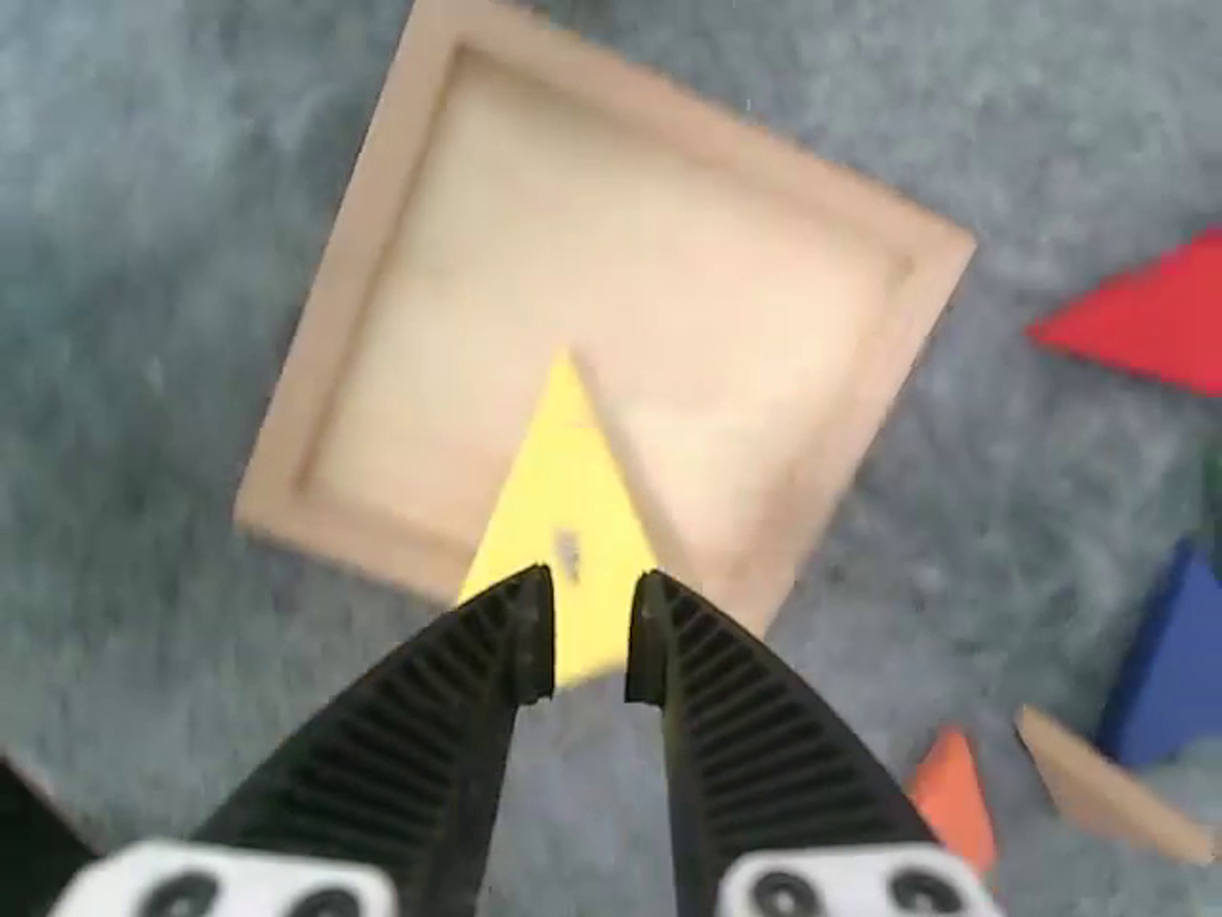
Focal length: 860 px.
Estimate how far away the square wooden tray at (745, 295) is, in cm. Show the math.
Physical span ≈ 12.0 cm
Edge pixels: (326, 246), (863, 452)
Span in the image = √((863 - 326)² + (452 - 246)²) = 575 px
Distance from the camera = focal length × physical span / span in the image = 860 × 12.0 / 575 = 17.9 cm
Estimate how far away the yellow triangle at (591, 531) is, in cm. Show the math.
Physical span ≈ 3.8 cm
Edge pixels: (499, 494), (653, 557)
Span in the image = √((653 - 499)² + (557 - 494)²) = 166 px
Distance from the camera = focal length × physical span / span in the image = 860 × 3.8 / 166 = 19.7 cm
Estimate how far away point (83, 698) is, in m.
0.204
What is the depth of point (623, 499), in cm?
19.4
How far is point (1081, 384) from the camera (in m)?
0.198
